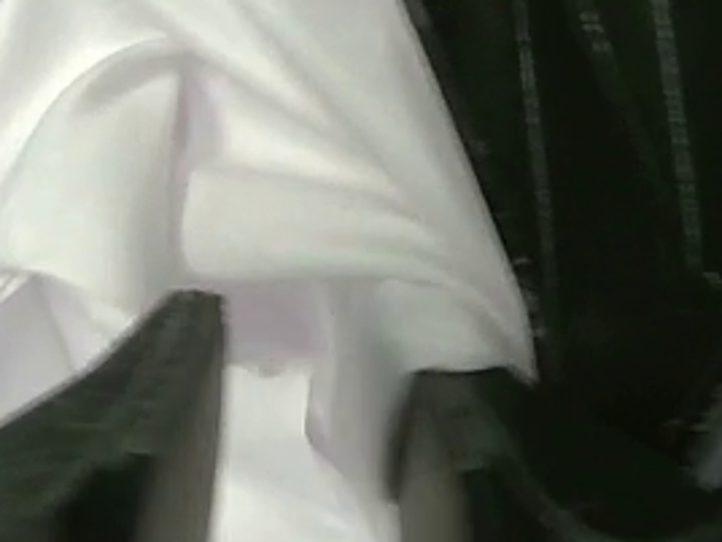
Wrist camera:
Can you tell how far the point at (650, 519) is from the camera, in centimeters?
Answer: 7.3
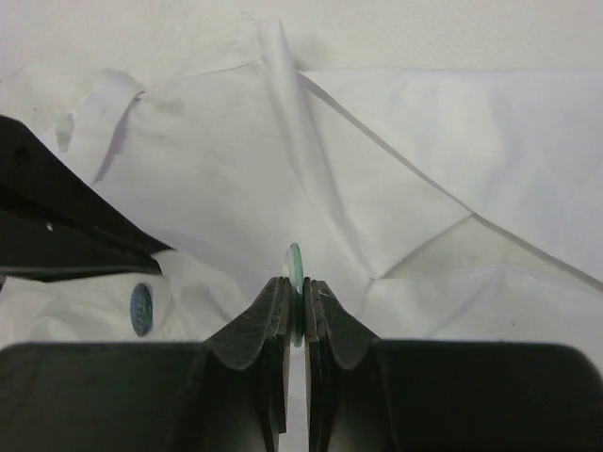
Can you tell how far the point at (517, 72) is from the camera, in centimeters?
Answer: 24.1
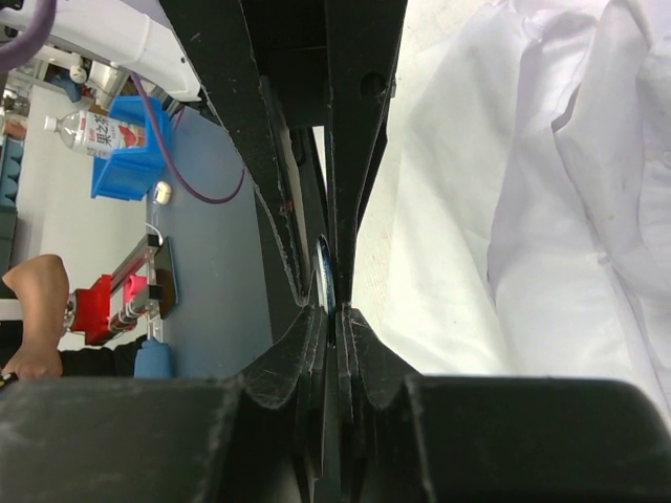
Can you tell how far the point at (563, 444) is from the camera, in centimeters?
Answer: 3.1
